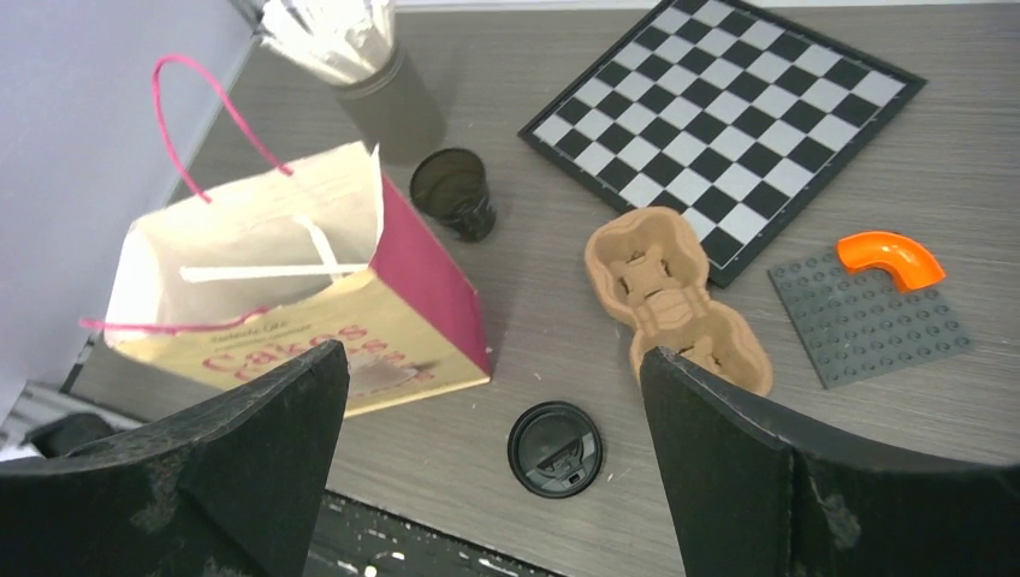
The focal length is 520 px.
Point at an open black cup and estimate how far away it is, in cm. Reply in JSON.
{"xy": [454, 191], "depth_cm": 63.4}
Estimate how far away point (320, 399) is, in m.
0.128
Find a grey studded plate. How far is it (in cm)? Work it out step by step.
Position in the image: (865, 320)
Opposite edges: (796, 332), (938, 288)
Size in the image = √((938 - 796)² + (332 - 288)²) = 149 px
Physical size ≈ 13.2 cm
Distance = focal length · physical size / size in the image = 520 · 13.2 / 149 = 46.1 cm
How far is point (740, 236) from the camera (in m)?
0.537
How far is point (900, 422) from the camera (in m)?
0.458
